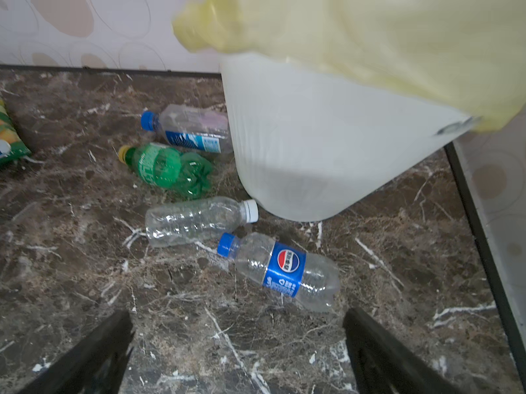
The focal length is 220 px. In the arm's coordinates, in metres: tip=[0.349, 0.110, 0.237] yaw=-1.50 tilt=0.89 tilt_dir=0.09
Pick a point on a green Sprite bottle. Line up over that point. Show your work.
Green Sprite bottle: pixel (178, 171)
Where the gripper would land: (241, 307)
Error right in the image: about -0.087 m
Error up in the image: about 0.167 m
Image right, in the arm's axes = (cos(yaw), sin(yaw)) = (cos(-1.50), sin(-1.50)) = (0.071, -0.997)
Image up, in the arm's axes = (-sin(yaw), cos(yaw)) = (0.997, 0.071)
Move = error right * image right + error up * image up = -0.087 * (0.071, -0.997) + 0.167 * (0.997, 0.071) = (0.160, 0.099) m
Goal = tip + move = (0.349, 0.110) + (0.160, 0.099) = (0.509, 0.209) m
Length of the move = sqrt(0.160^2 + 0.099^2) = 0.188 m
Lined up before moving (within 0.02 m)? 0.188 >= 0.02, so no
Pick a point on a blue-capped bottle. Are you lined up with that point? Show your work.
Blue-capped bottle: pixel (300, 274)
Where the gripper would land: (241, 307)
Error right in the image: about 0.072 m
Error up in the image: about 0.034 m
Image right, in the arm's axes = (cos(yaw), sin(yaw)) = (cos(-1.50), sin(-1.50)) = (0.071, -0.997)
Image up, in the arm's axes = (-sin(yaw), cos(yaw)) = (0.997, 0.071)
Move = error right * image right + error up * image up = 0.072 * (0.071, -0.997) + 0.034 * (0.997, 0.071) = (0.039, -0.069) m
Goal = tip + move = (0.349, 0.110) + (0.039, -0.069) = (0.388, 0.041) m
Length of the move = sqrt(0.039^2 + (-0.069)^2) = 0.079 m
Lined up (within 0.02 m)? 0.079 >= 0.02, so no
